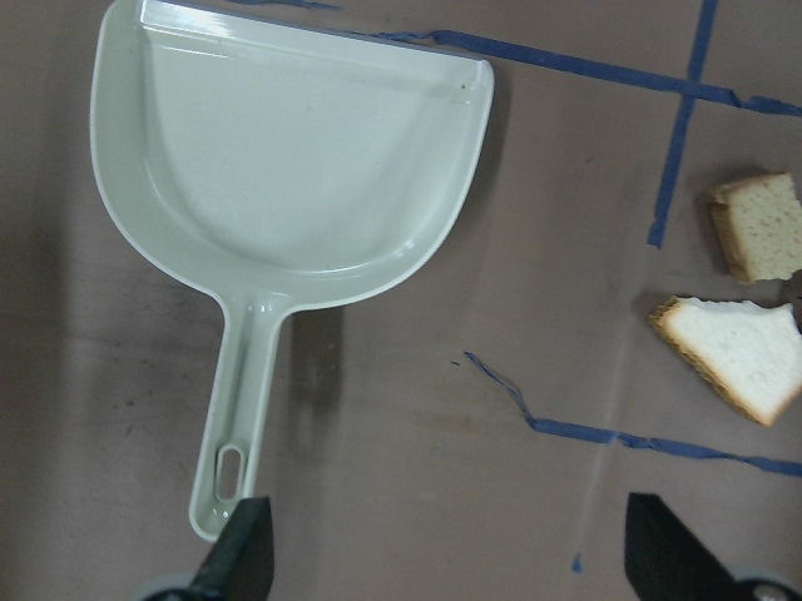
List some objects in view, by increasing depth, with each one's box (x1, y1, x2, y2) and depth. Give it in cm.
bread piece: [708, 173, 802, 283], 37.2 cm
blue tape: [373, 30, 802, 116], 37.4 cm
white plastic dustpan: [91, 0, 492, 540], 37.7 cm
blue tape: [647, 0, 717, 248], 38.5 cm
bread piece: [649, 297, 802, 426], 38.6 cm
blue tape: [464, 352, 802, 477], 40.5 cm

